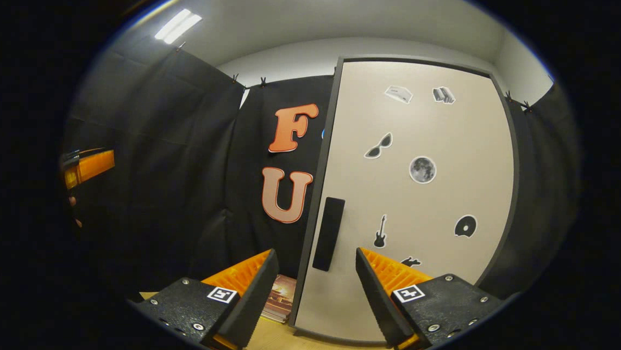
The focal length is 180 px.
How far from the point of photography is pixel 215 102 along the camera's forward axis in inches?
37.78

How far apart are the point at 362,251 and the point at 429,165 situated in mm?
200

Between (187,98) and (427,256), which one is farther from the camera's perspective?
(187,98)

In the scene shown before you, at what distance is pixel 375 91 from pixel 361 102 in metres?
0.042

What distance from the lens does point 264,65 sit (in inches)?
60.12

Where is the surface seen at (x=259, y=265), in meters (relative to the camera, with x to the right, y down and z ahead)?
(-0.039, 0.077, 0.112)

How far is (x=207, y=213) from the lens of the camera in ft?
2.932

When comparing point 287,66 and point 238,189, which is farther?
point 287,66

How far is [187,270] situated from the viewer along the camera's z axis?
666 millimetres

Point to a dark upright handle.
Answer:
(329, 233)

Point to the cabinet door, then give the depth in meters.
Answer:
(413, 188), 0.244 meters

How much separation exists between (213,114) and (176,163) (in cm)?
42.9

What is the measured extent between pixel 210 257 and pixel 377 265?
3.650 ft

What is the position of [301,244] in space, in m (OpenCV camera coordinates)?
(-0.043, 0.371, 0.761)

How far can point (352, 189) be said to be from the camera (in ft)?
0.962

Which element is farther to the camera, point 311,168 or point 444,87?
point 311,168

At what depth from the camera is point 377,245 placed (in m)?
0.255

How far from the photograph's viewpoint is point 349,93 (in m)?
0.317

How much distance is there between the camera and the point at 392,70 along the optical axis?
28.0 cm
